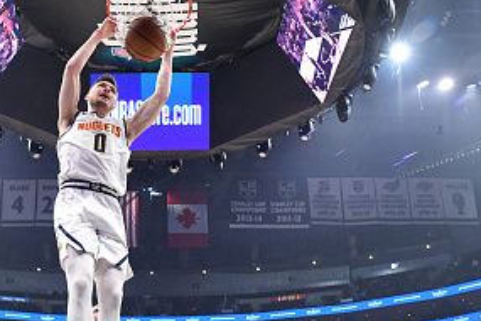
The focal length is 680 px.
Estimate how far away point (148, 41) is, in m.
4.809
